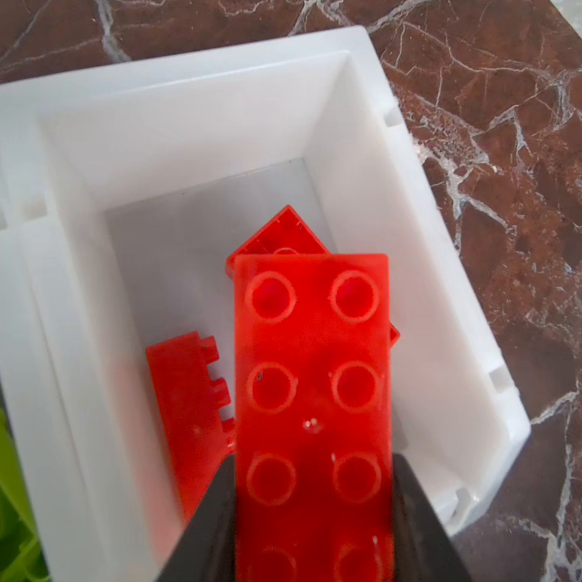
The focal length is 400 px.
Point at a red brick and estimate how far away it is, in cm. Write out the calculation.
Location: (313, 378)
Edge pixels: (236, 425), (390, 424)
Apparent size = √((390 − 236)² + (425 − 424)²) = 154 px
True size ≈ 3.0 cm
Distance = focal length × true size / apparent size = 400 × 3.0 / 154 = 7.8 cm
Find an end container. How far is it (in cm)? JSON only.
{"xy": [427, 241], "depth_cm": 13.3}
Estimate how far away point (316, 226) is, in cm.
20.5
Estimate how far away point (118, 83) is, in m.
0.117
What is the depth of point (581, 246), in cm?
24.7
